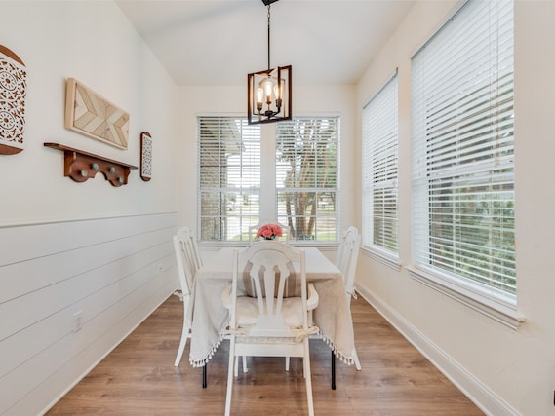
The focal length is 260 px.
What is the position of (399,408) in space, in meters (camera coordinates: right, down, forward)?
(0.69, 1.13, 1.47)

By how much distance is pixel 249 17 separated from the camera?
2.33 m

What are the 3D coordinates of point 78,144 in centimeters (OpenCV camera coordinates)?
(-134, -43, 175)

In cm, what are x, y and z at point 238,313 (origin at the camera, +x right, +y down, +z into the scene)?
(-23, 62, 153)

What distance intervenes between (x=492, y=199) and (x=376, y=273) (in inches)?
66.0

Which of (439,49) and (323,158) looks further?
(323,158)

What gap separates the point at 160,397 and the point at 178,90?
355 cm

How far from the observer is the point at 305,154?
3.72 meters

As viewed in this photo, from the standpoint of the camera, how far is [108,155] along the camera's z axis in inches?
82.8

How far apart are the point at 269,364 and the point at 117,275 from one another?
142 centimetres

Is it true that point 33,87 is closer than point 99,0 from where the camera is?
Yes

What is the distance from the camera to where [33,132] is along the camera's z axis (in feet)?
4.67

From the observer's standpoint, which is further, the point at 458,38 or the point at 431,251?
the point at 431,251

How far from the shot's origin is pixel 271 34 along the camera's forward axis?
2576 millimetres

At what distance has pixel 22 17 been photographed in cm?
135

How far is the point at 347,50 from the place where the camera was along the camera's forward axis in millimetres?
2849

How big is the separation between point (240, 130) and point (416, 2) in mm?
2345

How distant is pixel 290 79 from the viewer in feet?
6.16

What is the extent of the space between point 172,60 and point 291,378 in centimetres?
341

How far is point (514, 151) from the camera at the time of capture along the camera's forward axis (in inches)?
51.7

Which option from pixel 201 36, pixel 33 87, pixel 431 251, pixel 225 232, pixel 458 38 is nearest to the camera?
pixel 33 87

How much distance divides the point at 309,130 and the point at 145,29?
2.19 m

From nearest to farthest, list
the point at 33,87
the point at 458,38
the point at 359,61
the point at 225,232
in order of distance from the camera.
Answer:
the point at 33,87 → the point at 458,38 → the point at 359,61 → the point at 225,232
